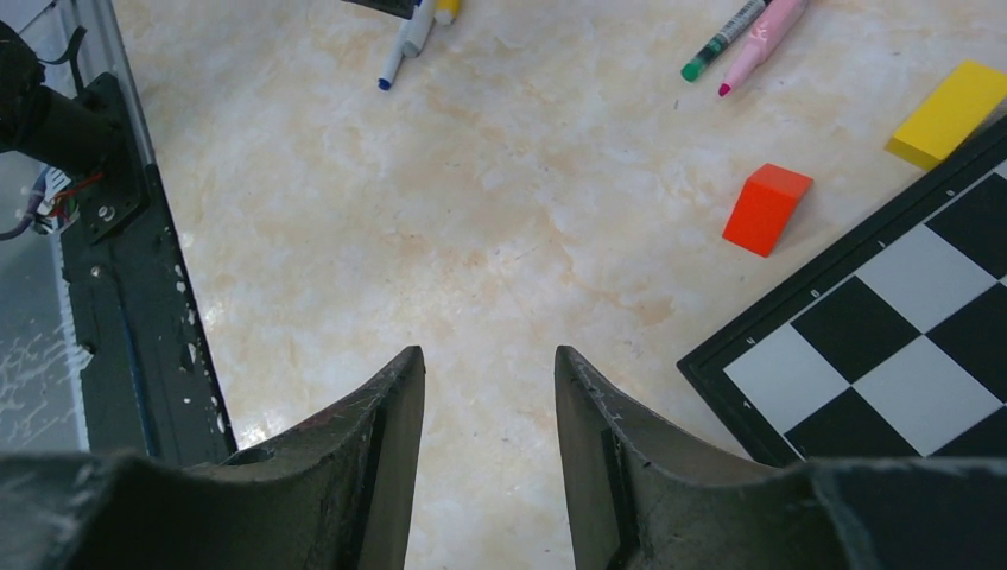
range to the orange block near (766,208):
25.2 cm
the orange block near (766,208) width estimate:
2.6 cm
true length of the orange block near (766,208):
4.6 cm
farther from camera (the pink pen near (762,36) vs the yellow block near (950,113)):
the pink pen
estimated 3D distance, the green pen near (720,40) to the orange block near (766,208):
11.4 cm
depth at the green pen near (720,40):
29.6 cm
